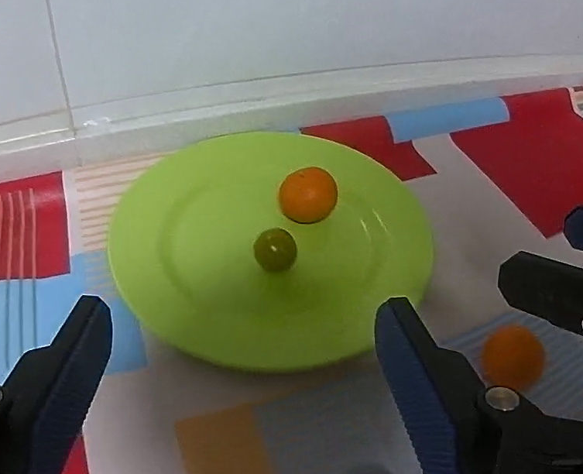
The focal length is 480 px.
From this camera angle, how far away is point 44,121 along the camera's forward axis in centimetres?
33.7

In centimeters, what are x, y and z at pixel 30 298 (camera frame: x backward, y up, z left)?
(-28.2, -4.5, 17.2)

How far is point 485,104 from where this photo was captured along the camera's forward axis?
469mm

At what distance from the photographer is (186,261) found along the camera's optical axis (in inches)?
12.30

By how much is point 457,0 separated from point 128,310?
39.6cm

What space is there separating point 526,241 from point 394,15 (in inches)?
8.92

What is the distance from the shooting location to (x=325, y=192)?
330 millimetres

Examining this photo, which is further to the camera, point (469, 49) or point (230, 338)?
point (469, 49)

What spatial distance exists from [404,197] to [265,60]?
16.0cm

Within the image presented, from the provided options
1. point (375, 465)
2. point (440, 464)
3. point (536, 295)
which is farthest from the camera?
point (375, 465)

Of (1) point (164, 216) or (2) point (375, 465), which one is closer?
(2) point (375, 465)

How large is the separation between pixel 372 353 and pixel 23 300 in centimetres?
22.6

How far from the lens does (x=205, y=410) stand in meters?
0.246

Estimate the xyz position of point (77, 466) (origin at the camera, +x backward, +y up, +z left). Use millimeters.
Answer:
(-212, -125, 108)

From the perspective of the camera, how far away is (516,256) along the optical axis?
0.144 meters

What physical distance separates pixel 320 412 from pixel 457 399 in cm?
18.1

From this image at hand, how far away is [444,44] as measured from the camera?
1.411 feet

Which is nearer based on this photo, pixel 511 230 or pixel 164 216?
pixel 164 216

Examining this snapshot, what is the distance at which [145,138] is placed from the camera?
0.368m

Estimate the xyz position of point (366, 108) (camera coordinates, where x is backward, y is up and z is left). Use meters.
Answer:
(-0.426, 0.117, -0.071)

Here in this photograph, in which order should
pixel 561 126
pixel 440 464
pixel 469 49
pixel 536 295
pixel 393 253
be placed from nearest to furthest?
pixel 440 464
pixel 536 295
pixel 393 253
pixel 469 49
pixel 561 126

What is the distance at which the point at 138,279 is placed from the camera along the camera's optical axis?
28.5cm

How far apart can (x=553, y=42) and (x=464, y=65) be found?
6.08 inches
